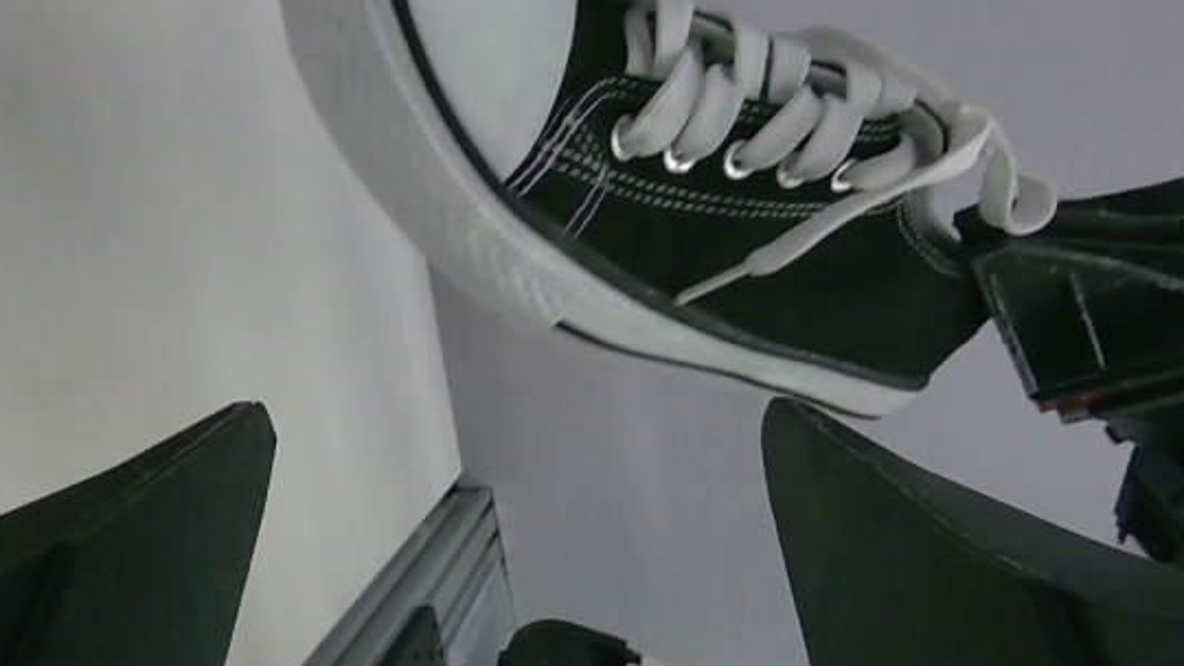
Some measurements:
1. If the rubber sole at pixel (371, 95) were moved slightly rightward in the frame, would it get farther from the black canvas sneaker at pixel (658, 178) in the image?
No
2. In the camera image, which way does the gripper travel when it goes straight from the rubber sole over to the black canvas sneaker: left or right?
Right
